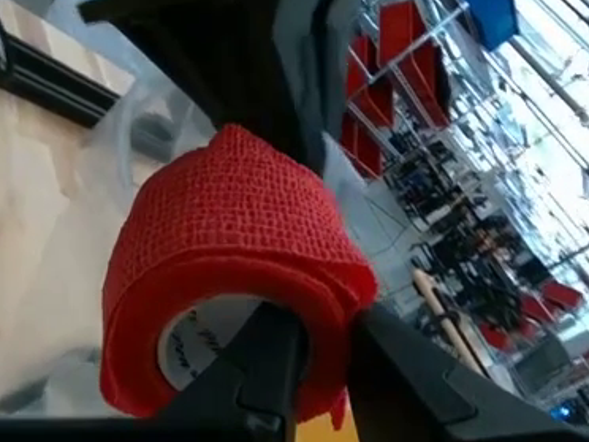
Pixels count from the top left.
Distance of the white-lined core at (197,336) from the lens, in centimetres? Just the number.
9.9

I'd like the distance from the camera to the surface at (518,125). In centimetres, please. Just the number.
403.2

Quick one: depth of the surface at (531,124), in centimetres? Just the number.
398.7

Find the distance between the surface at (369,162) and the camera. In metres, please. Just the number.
3.658

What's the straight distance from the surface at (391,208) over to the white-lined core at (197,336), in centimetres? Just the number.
439.0

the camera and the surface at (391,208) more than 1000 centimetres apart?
No.

